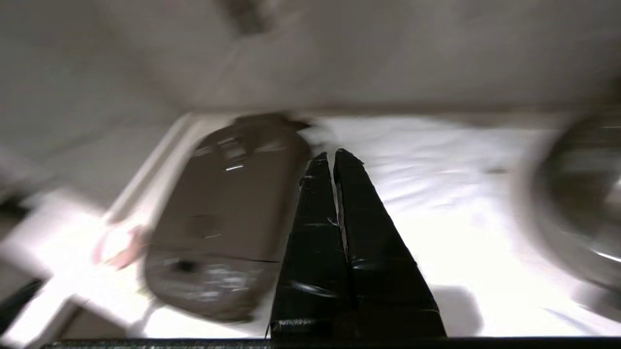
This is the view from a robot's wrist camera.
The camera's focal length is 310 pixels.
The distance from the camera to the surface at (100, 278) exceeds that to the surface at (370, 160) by 4.0 inches.
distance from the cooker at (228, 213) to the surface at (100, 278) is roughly 20.6 inches
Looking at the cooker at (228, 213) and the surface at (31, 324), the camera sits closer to the cooker at (228, 213).
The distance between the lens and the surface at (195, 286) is 16.7 inches.
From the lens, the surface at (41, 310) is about 30.4 inches away.
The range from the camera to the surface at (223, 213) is 18.8 inches.
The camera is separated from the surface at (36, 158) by 27.7 inches.
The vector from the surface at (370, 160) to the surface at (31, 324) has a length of 34.9 inches.
